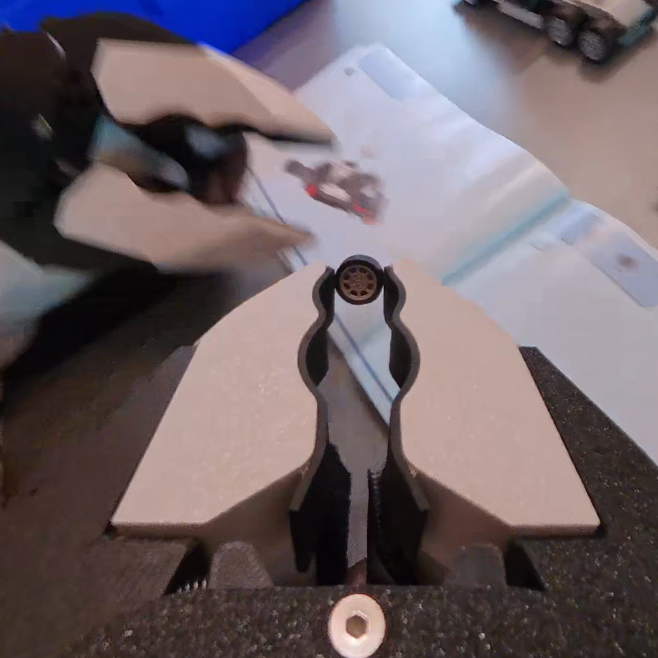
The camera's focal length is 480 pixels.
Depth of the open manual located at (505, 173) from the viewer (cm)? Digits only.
22.4
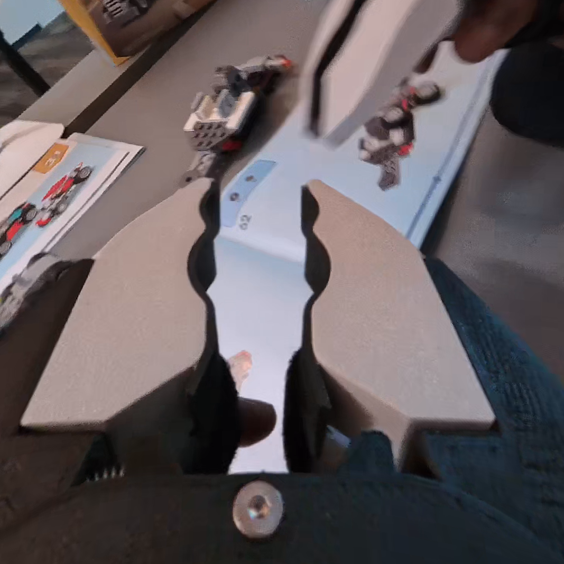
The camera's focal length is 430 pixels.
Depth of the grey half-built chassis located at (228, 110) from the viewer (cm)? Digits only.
27.4
